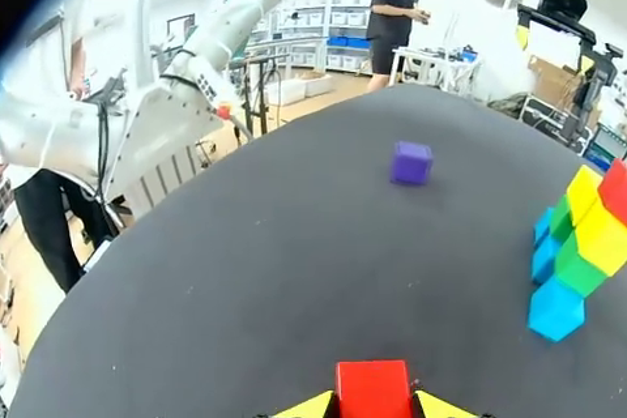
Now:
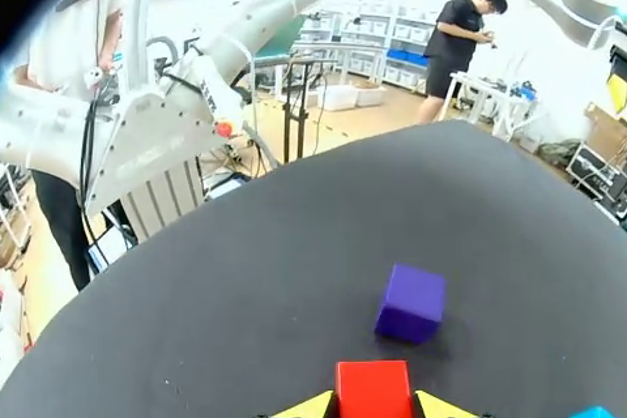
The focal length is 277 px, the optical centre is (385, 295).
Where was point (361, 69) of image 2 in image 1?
[303, 62]
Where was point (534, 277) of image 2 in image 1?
[487, 159]
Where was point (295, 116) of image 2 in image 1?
[256, 112]
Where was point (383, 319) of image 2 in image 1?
[398, 166]
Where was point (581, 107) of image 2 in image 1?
[525, 62]
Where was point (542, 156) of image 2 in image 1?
[495, 109]
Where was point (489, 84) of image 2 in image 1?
[430, 53]
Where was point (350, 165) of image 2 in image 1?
[343, 114]
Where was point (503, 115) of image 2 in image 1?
[448, 81]
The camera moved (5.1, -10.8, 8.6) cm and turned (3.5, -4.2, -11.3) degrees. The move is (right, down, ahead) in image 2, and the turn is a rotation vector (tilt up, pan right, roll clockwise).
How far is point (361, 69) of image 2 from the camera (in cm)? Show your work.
In image 1: (303, 62)
Lens distortion: too large to triangulate
Depth by eye ≈ 354.0 cm
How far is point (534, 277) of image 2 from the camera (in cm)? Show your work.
In image 1: (487, 159)
Lens distortion: too large to triangulate
Depth by eye ≈ 21.5 cm
